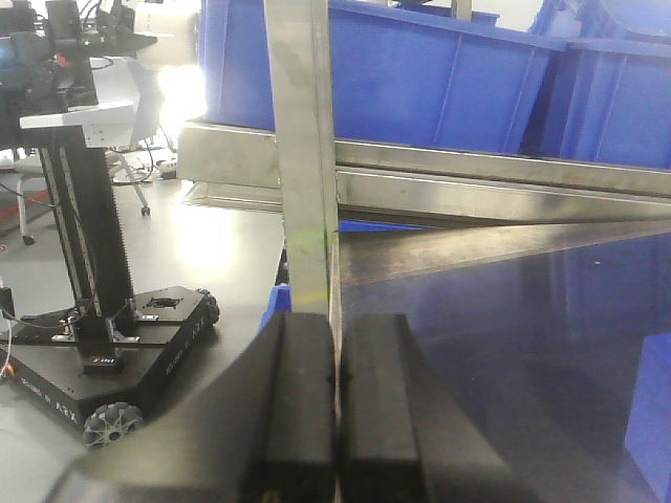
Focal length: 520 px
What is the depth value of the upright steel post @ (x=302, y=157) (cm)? The camera is 57.5 centimetres from the upright steel post @ (x=302, y=157).
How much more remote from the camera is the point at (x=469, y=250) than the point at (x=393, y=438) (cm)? 46.9 centimetres.
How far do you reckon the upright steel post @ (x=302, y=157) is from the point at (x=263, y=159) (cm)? Best guess: 6.9 centimetres.
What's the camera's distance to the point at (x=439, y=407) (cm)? That's 8.0 centimetres.
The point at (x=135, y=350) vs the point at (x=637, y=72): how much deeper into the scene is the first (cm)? By about 85.5 centimetres.
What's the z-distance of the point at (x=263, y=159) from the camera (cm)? Close to 62.4 centimetres.
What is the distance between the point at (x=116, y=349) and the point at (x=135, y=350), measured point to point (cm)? Straight line: 5.0 centimetres.
